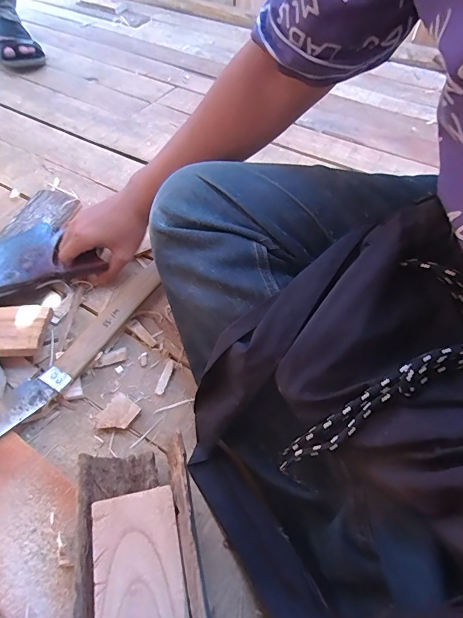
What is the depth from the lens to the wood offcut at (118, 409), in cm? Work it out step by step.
Edge pixels: (127, 396), (97, 430)
True span parallel to the image plane ~ 4.6 cm
Span in the image = sqrt((127 - 97)**2 + (430 - 396)**2) = 45 px
Focal length ~ 390 px
Depth = focal length * true span / span in the image = 390 * 4.6 / 45 = 39.9 cm
